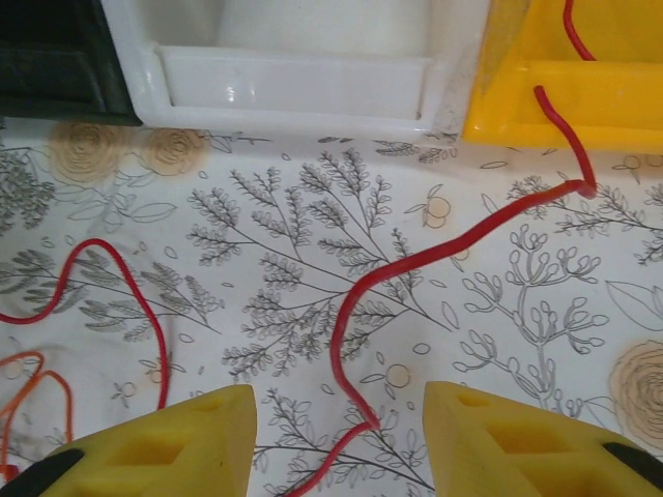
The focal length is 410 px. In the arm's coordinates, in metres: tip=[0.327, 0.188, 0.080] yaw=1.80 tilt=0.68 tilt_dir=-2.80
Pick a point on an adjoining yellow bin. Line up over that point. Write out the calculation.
Adjoining yellow bin: at (608, 97)
Spot straight below the gripper: (353, 380)
Gap right in the image: about 0.086 m
Gap up in the image: about 0.089 m
Image right, in the arm's axes = (cos(yaw), sin(yaw)) = (cos(1.80), sin(1.80)) = (-0.227, 0.974)
Image up, in the arm's axes = (-sin(yaw), cos(yaw)) = (-0.974, -0.227)
Move = gap right * image right + gap up * image up = 0.086 * (-0.227, 0.974) + 0.089 * (-0.974, -0.227) = (-0.106, 0.064) m
Goal = tip + move = (0.327, 0.188) + (-0.106, 0.064) = (0.221, 0.252) m
Length of the move = sqrt((-0.106)^2 + 0.064^2) = 0.124 m
Lined up before moving (within 0.02 m)? 0.124 >= 0.02, so no
